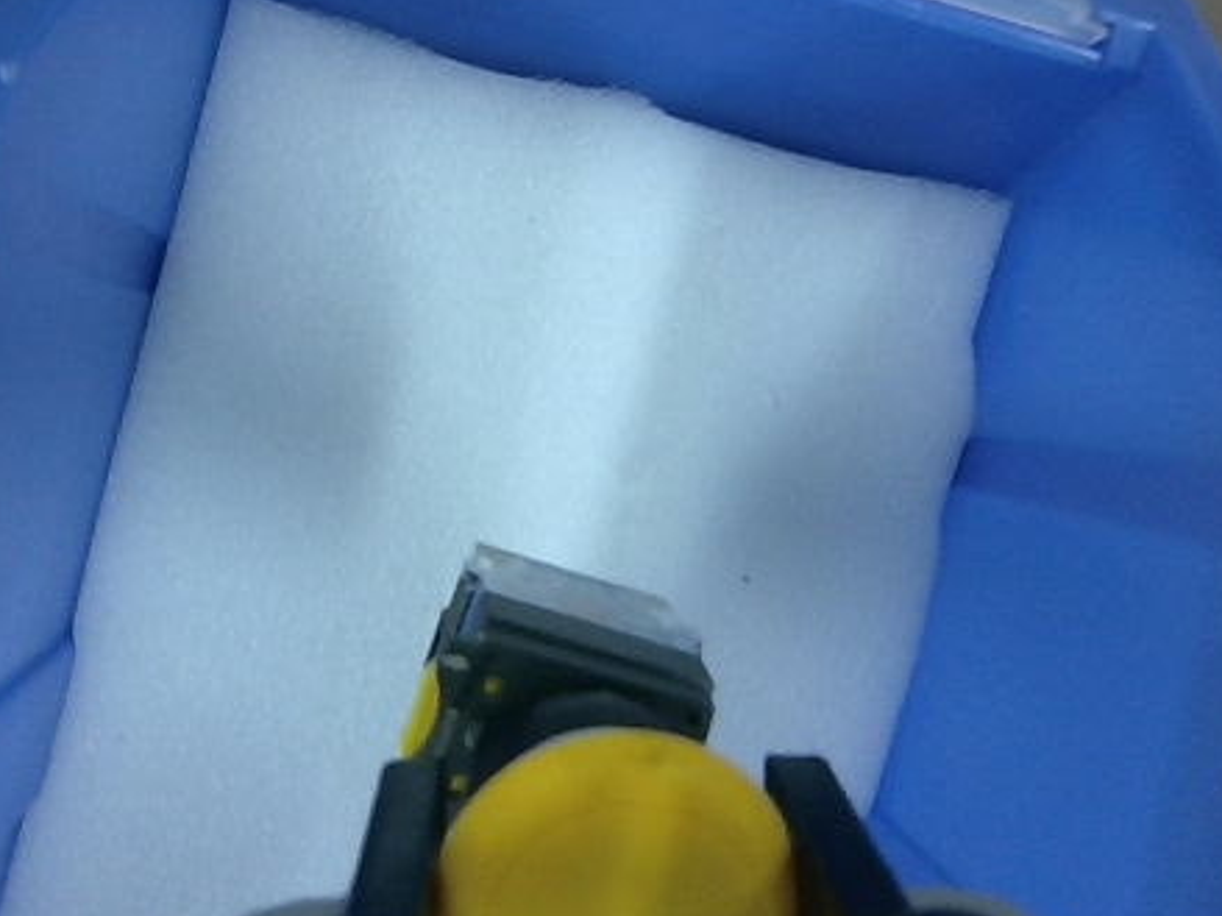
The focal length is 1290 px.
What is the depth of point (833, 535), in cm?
27.5
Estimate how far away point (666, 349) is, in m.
0.272
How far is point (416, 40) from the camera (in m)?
0.270
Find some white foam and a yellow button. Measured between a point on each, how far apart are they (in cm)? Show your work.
White foam: at (602, 338), depth ≈ 27.1 cm
Yellow button: at (616, 875), depth ≈ 13.1 cm
Gap in the image plane ≈ 5.8 cm
Depth gap = 27.1 − 13.1 = 14.0 cm
Straight-line distance = √(gap in the image plane² + depth gap²) = √(5.8² + 14.0²) = 15.2 cm
